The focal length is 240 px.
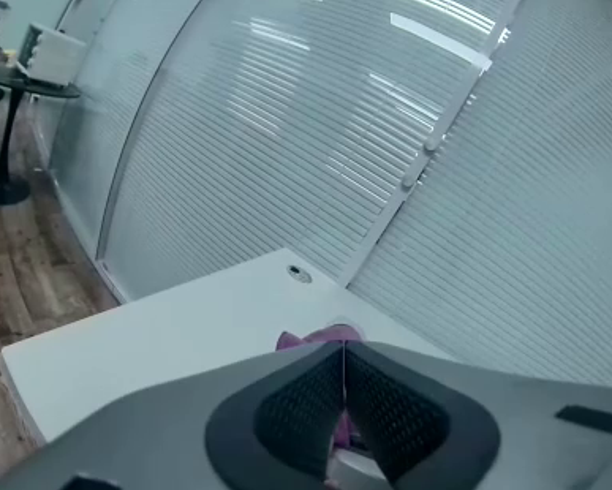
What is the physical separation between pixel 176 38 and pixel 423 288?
1.323 meters

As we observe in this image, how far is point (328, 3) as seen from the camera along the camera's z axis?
54.2 cm

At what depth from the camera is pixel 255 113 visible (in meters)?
0.679

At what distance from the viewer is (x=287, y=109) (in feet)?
2.104

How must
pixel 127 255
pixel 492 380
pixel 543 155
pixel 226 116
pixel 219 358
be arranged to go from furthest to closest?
pixel 127 255
pixel 226 116
pixel 543 155
pixel 219 358
pixel 492 380

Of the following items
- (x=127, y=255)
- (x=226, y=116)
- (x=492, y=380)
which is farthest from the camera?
(x=127, y=255)

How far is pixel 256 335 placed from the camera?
0.342 meters

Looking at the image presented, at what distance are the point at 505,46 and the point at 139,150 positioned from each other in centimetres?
136.3

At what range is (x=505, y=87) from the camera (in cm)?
41.7

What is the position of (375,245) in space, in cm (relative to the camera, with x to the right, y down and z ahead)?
(18.4, 0.4, 61.7)

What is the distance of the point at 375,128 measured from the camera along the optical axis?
561mm

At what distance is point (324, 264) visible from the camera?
2.189 ft

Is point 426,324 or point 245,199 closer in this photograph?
point 426,324

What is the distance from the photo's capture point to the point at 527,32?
0.348 meters

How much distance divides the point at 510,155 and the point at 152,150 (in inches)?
48.32

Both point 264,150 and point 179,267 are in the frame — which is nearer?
point 264,150

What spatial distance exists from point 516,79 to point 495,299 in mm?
613

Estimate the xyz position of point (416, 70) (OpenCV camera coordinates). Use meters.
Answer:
(0.281, -0.466, 0.494)

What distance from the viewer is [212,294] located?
37.0 cm

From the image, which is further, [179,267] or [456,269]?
[179,267]

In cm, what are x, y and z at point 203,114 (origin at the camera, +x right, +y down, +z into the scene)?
(-37.2, -44.5, 75.1)

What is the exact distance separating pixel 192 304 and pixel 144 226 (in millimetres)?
813

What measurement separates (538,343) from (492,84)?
754 millimetres
